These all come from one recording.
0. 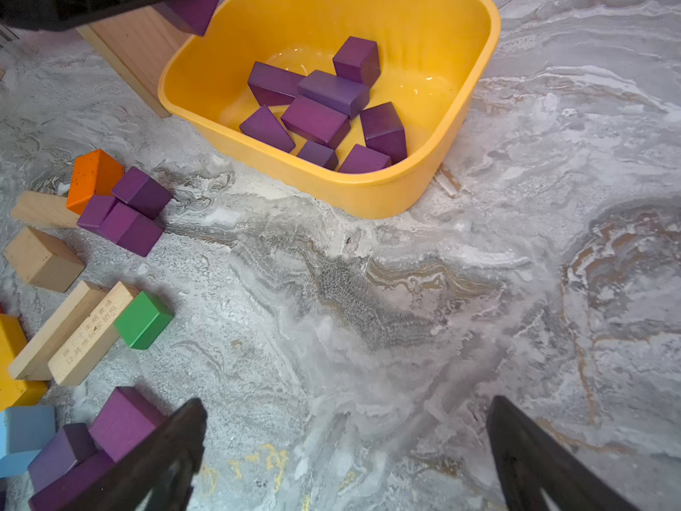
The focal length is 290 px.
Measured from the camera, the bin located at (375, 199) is 17 cm away.
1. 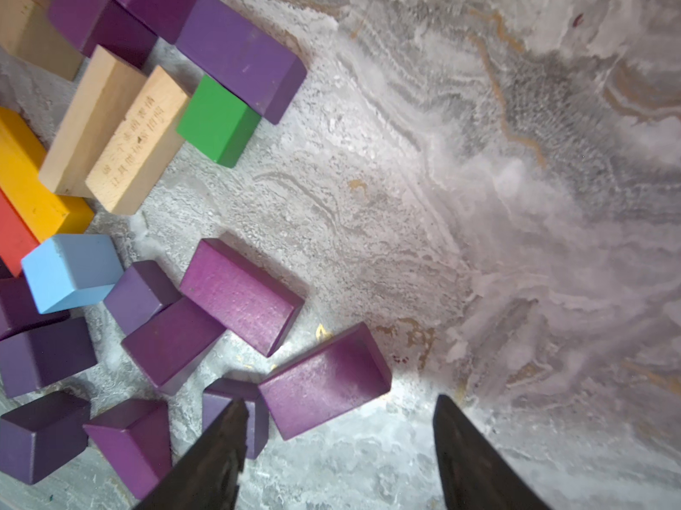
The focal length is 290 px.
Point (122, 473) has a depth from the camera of 16 cm.
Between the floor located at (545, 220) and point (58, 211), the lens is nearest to the floor located at (545, 220).
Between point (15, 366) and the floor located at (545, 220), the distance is 28 cm.
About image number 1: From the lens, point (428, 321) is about 14 cm away.
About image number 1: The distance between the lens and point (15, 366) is 16 cm.
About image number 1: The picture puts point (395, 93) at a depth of 13 cm.
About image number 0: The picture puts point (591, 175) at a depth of 19 cm.
